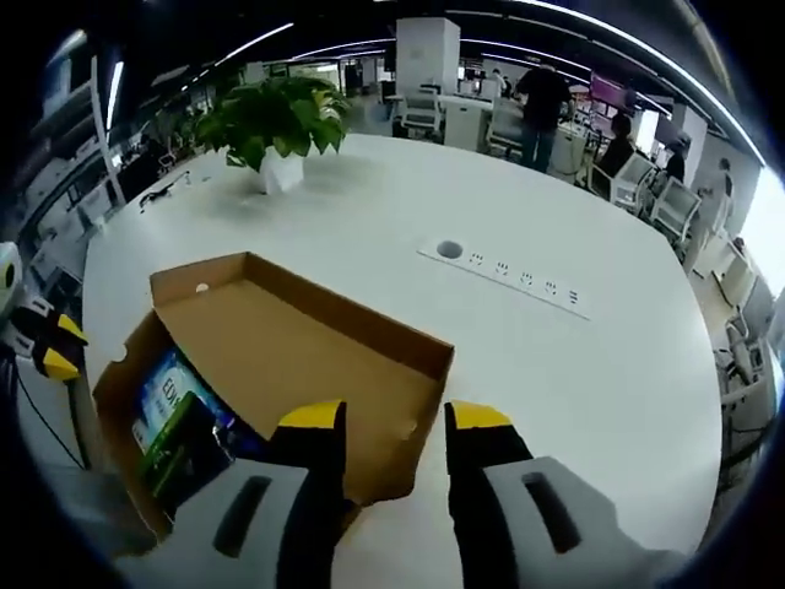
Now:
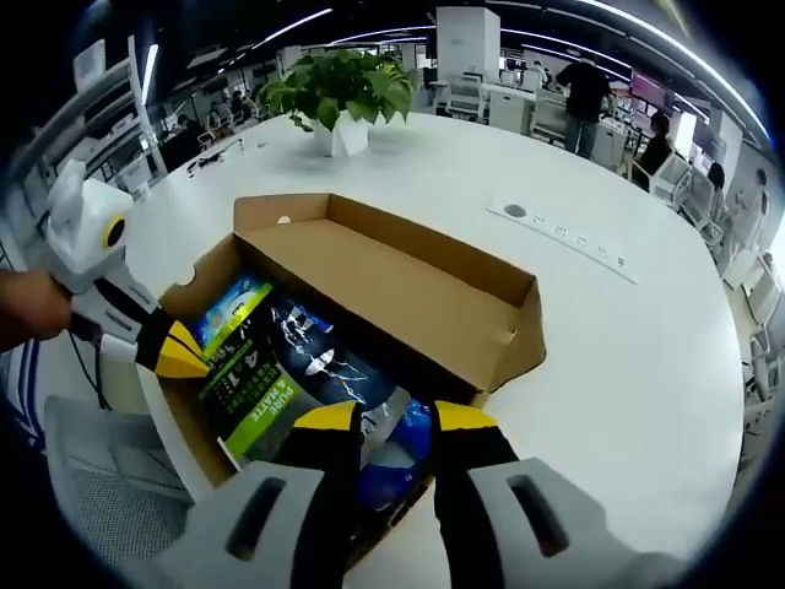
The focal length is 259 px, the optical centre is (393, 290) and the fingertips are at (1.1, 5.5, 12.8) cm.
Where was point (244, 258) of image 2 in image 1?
[167, 332]
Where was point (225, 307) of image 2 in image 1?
[158, 380]
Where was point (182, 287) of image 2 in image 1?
[118, 364]
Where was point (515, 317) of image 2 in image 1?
[429, 395]
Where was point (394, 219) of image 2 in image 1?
[306, 284]
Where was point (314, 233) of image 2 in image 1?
[232, 300]
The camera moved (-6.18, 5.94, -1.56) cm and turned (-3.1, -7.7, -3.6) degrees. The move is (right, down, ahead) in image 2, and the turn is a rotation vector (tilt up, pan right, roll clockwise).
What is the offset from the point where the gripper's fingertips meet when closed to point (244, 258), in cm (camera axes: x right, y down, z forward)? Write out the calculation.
Same point in image 1: (167, 332)
Lens distortion: too large to triangulate
Depth by eye ≈ 26.8 cm
Right of the camera ≈ -17.5 cm
Down from the camera ≈ -3.8 cm
From the fingertips = (right, down, depth) − fingertips = (-17.5, -3.8, 26.8) − (1.1, 5.5, 12.8) = (-18.6, -9.3, 14.0) cm
Between the fingers? no
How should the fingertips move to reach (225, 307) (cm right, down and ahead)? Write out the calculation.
Same point in image 1: (158, 380)
Lens distortion: too large to triangulate
Depth by eye ≈ 25.1 cm
Right of the camera ≈ -19.3 cm
Down from the camera ≈ 2.0 cm
From the fingertips = (right, down, depth) − fingertips = (-19.3, 2.0, 25.1) − (1.1, 5.5, 12.8) = (-20.4, -3.5, 12.3) cm
Between the fingers? no
